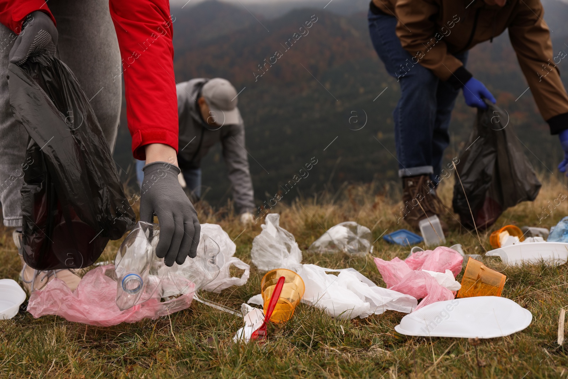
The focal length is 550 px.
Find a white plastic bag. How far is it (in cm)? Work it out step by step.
Pixel: (350, 293)
Edge pixels: (304, 283), (414, 307)
Span in the image = sqrt((414 - 304)^2 + (307 - 283)^2) = 113 px
Physical span: about 20.8 cm
Depth = focal length * physical span / span in the image = 550 * 20.8 / 113 = 101.2 cm
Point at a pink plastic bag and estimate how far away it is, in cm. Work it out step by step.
Pixel: (98, 302)
Edge pixels: (29, 298), (189, 307)
Span in the image = sqrt((189 - 29)^2 + (307 - 298)^2) = 160 px
Physical span: about 28.7 cm
Depth = focal length * physical span / span in the image = 550 * 28.7 / 160 = 98.7 cm
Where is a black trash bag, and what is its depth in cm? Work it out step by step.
Pixel: (64, 170)
Edge pixels: (44, 54), (83, 266)
Span in the image = sqrt((83 - 44)^2 + (266 - 54)^2) = 216 px
Physical span: about 37.5 cm
Depth = focal length * physical span / span in the image = 550 * 37.5 / 216 = 95.5 cm
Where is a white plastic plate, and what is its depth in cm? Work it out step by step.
Pixel: (467, 319)
Edge pixels: (394, 328), (531, 315)
Span in the image = sqrt((531 - 394)^2 + (328 - 315)^2) = 138 px
Physical span: about 22.0 cm
Depth = focal length * physical span / span in the image = 550 * 22.0 / 138 = 87.7 cm
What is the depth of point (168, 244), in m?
0.908
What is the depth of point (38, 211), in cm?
95.9
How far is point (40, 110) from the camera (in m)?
0.925
